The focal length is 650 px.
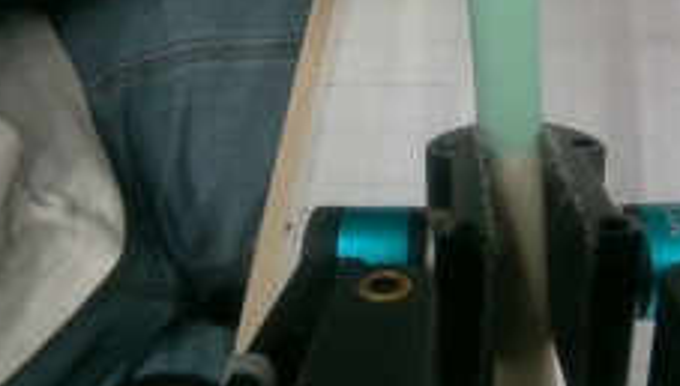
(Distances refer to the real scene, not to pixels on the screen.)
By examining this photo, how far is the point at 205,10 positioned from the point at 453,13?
16.2cm

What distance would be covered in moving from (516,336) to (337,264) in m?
0.035

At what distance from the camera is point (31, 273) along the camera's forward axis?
313 mm

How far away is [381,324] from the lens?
6.4 centimetres

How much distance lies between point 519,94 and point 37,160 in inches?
11.44

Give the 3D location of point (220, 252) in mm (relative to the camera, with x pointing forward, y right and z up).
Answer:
(386, -66, -33)

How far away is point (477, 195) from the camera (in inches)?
3.35

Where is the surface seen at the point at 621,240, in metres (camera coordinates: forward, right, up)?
(0.072, 0.033, -0.006)

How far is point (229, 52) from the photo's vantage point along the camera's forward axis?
0.351m

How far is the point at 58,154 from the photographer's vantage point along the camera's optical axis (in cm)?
33.5

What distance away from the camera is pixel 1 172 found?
1.023ft

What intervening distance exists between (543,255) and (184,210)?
30.0 cm

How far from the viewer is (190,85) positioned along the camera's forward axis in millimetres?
356

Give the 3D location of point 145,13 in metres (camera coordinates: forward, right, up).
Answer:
(0.363, -0.102, 0.097)

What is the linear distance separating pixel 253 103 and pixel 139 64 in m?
0.064

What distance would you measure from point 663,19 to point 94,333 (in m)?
0.292

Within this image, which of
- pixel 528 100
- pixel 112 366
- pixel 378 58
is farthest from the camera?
pixel 112 366

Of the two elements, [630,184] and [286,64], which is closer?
[630,184]

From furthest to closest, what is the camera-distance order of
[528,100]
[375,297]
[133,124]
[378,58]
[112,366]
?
[133,124], [112,366], [378,58], [528,100], [375,297]

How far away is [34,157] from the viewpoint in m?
0.335

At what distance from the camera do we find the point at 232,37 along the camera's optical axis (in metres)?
0.351

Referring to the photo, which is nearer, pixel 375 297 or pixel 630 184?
pixel 375 297

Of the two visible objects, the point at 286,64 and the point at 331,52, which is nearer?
the point at 331,52
